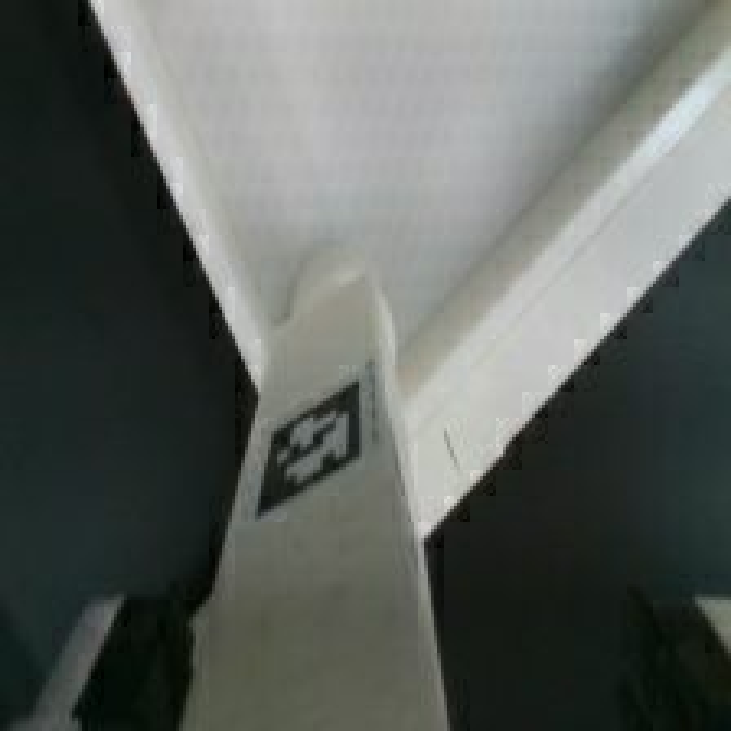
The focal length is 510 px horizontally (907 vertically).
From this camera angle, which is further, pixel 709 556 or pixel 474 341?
pixel 709 556

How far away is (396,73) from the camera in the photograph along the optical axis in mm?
176

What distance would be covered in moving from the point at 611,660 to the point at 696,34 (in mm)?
155

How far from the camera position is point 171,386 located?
0.601ft

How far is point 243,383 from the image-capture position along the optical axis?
18.7cm

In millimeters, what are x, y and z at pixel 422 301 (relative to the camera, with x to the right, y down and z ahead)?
(19, -12, 191)

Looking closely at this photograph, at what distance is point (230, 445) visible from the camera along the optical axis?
19.1 centimetres

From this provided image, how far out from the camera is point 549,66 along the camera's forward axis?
0.604ft

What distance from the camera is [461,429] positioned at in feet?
0.573

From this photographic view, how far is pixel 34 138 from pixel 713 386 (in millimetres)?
265

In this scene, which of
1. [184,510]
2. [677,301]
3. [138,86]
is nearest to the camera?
[138,86]

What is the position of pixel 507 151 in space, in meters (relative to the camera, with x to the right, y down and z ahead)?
(0.050, -0.042, 0.187)

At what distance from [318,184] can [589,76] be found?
100 millimetres

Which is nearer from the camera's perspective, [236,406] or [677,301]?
[236,406]

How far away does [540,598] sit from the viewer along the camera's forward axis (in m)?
0.227

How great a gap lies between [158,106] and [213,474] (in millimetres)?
81

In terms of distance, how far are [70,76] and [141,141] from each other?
0.023 meters

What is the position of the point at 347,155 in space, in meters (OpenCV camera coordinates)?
(-0.008, -0.040, 0.178)

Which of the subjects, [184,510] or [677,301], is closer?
[184,510]

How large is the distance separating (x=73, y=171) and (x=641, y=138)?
18.4 cm

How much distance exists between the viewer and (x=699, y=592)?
9.58 inches

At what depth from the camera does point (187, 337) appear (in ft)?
0.594

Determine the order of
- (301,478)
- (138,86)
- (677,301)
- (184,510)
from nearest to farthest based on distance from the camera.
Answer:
(301,478) < (138,86) < (184,510) < (677,301)
